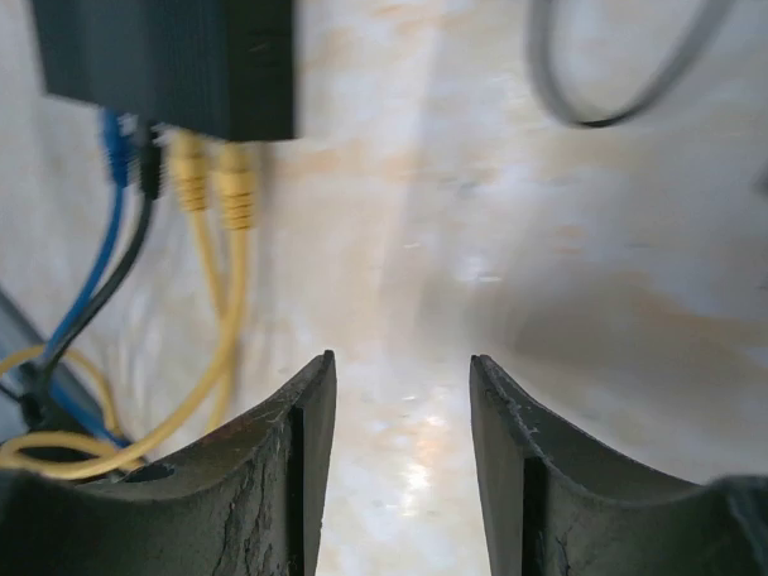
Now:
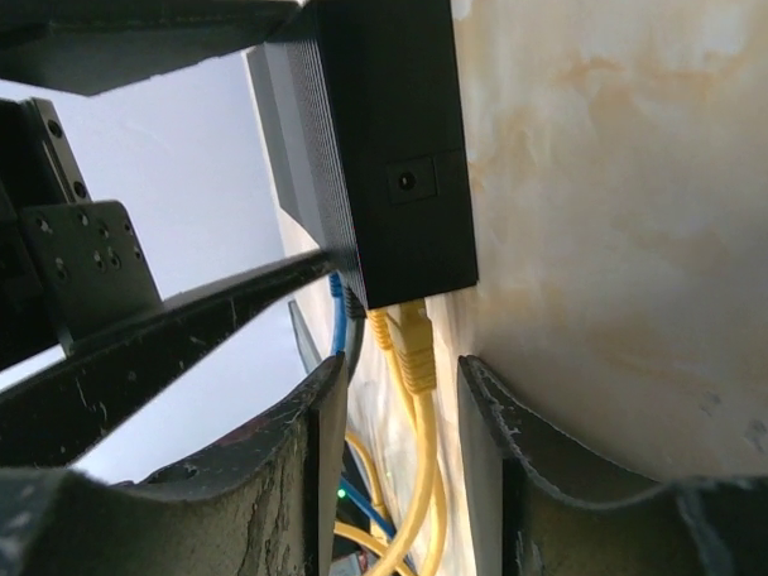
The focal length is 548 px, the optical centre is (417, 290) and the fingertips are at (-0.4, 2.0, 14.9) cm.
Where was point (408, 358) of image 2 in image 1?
[234, 199]
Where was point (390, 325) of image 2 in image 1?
[213, 175]
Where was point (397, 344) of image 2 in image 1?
[221, 190]
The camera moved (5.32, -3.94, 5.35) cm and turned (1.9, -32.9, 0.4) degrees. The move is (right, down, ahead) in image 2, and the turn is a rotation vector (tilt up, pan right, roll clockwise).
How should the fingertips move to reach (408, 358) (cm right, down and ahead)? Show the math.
In image 1: (234, 199)
Lens distortion: small
Corrected for the turn = (234, 199) rotated by (-1.9, 32.9, -0.4) degrees = (558, 220)
Parallax in x = 558 - 408 = 150 px
Pixels from centre = 558 - 417 = 141 px
Depth = (focal length * move right - pixels from centre * move ahead) / parallax = (548 * 5.32 - 141 * 5.35) / 150 = (2915.36 - 754.35) / 150 = 2161.01 / 150 = 14.4 cm
Right of the camera = (x - centre x) * depth / focal length = (408 - 417) * 14.4 / 548 = -0.2 cm
Down from the camera = (y - centre y) * depth / focal length = (358 - 290) * 14.4 / 548 = 1.8 cm
Offset = (right, down, depth) - fingertips = (-0.2, 1.8, 14.4) - (-0.4, 2.0, 14.9) = (0.2, -0.2, -0.5) cm
Between the fingers? yes
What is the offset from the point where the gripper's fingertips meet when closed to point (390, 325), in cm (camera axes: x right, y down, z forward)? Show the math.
In image 1: (213, 175)
Lens distortion: small
Corrected for the turn = (213, 175) rotated by (-1.9, 32.9, -0.4) degrees = (538, 199)
Parallax in x = 538 - 390 = 148 px
Pixels from centre = 538 - 417 = 121 px
Depth = (focal length * move right - pixels from centre * move ahead) / parallax = (548 * 5.32 - 121 * 5.35) / 148 = (2915.36 - 647.35) / 148 = 2268.01 / 148 = 15.3 cm
Right of the camera = (x - centre x) * depth / focal length = (390 - 417) * 15.3 / 548 = -0.8 cm
Down from the camera = (y - centre y) * depth / focal length = (325 - 290) * 15.3 / 548 = 1.0 cm
Offset = (right, down, depth) - fingertips = (-0.8, 1.0, 15.3) - (-0.4, 2.0, 14.9) = (-0.4, -1.0, 0.4) cm
Between the fingers? maybe
